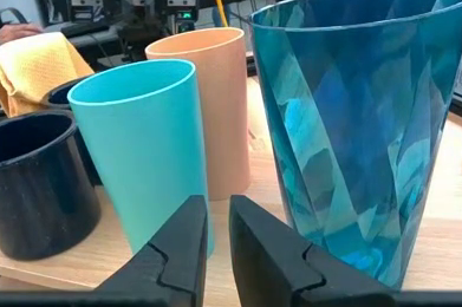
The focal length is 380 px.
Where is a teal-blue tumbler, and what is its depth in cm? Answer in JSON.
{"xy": [366, 131], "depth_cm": 15.6}
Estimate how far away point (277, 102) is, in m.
0.17
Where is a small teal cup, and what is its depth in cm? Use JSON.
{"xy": [142, 154], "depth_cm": 21.4}
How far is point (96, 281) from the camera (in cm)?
27.1
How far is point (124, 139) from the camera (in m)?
0.21
